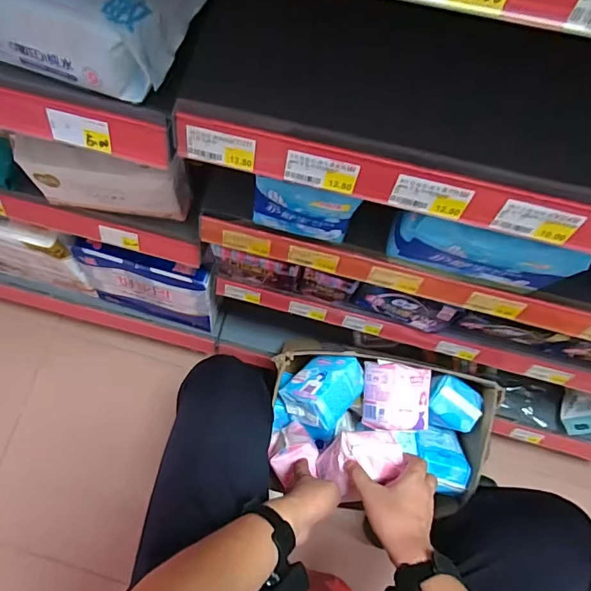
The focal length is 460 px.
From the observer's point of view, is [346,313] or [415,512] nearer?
[415,512]

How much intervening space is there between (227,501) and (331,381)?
27.8 cm

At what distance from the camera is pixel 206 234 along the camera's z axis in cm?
56.1

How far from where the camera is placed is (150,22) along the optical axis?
356mm

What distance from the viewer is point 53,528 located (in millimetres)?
992

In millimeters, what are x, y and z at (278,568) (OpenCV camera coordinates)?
(-20, 293, 465)

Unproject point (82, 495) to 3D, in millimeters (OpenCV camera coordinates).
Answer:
(-525, 493, 1034)

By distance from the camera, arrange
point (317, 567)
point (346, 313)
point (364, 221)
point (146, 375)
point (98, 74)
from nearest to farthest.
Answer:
1. point (98, 74)
2. point (364, 221)
3. point (346, 313)
4. point (317, 567)
5. point (146, 375)

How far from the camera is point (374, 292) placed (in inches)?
26.36

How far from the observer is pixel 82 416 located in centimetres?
108.0

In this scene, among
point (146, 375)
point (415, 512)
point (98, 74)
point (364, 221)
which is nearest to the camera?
point (98, 74)

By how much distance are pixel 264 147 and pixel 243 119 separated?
0.03 meters

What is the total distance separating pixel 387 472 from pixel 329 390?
15.3 centimetres

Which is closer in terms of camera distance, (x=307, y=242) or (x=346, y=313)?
(x=307, y=242)

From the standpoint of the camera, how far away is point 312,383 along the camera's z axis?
0.73m

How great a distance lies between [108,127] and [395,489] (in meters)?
0.51

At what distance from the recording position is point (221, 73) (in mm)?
504

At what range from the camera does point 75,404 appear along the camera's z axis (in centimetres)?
108.2

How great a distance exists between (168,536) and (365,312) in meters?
0.42

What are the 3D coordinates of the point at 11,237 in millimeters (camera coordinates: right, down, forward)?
(-483, -96, 734)

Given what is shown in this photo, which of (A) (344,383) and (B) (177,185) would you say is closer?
(B) (177,185)

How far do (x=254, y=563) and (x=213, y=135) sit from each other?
1.310 feet

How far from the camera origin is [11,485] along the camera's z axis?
38.46 inches
